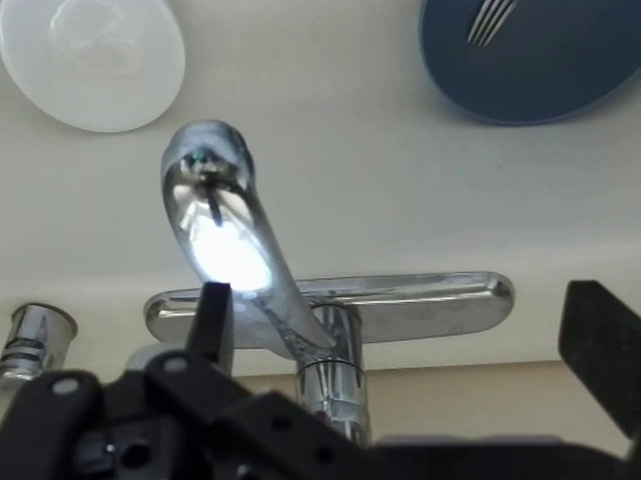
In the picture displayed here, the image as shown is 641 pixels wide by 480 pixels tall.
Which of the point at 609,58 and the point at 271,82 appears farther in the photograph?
the point at 271,82

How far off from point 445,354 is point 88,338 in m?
0.268

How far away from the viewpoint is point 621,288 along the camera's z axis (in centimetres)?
42.8

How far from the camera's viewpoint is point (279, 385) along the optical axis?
0.493 meters

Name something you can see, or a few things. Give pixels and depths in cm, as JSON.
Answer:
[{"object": "shiny chrome tap nozzle", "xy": [226, 211], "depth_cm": 16.9}, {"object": "small chrome cylinder", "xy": [35, 345], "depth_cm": 39.9}, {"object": "round white dish", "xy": [92, 43], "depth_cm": 45.0}, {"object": "metal fork", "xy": [501, 7], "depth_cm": 43.9}, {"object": "dark blue bowl", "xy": [546, 69], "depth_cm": 46.4}]

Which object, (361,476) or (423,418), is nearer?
(361,476)

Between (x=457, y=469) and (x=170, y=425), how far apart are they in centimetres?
5.1

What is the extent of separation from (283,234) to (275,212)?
0.079 ft

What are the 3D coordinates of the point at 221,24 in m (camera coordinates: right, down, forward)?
(-0.078, -0.171, 0.478)

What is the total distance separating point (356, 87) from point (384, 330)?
0.202 m

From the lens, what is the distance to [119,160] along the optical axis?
47.9 centimetres

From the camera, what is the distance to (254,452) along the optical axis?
0.086 meters

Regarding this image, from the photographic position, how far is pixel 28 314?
1.344ft

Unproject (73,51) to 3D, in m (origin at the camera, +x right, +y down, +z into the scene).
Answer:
(-0.187, -0.143, 0.452)

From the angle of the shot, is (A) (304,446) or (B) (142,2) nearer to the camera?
(A) (304,446)

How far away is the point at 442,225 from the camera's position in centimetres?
42.1

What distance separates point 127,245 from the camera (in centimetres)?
41.9

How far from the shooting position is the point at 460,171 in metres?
0.458
